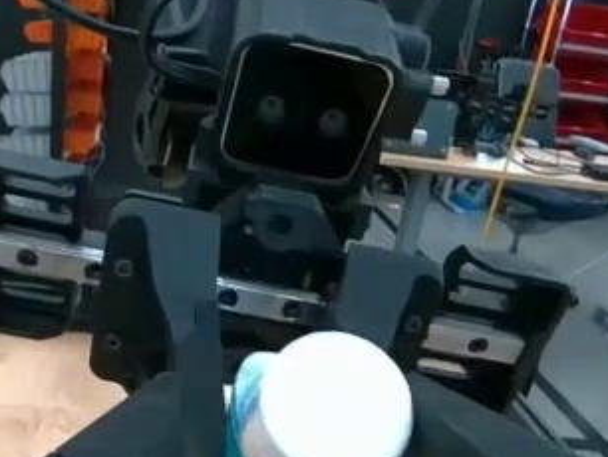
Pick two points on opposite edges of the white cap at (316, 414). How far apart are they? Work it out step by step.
Physical size ≈ 2.1 cm
Edges: (262, 395), (404, 446)
Apparent size = √((404 − 262)² + (446 − 395)²) = 151 px
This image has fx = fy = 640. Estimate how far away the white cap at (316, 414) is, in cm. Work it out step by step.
Distance from the camera = focal length × physical size ÷ apparent size = 640 × 2.1 ÷ 151 = 8.9 cm
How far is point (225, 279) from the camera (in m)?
0.198
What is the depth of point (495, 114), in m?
2.481
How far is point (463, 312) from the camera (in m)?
0.203
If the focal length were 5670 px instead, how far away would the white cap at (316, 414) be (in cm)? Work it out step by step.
Distance from the camera = focal length × physical size ÷ apparent size = 5670 × 2.1 ÷ 151 = 78.9 cm
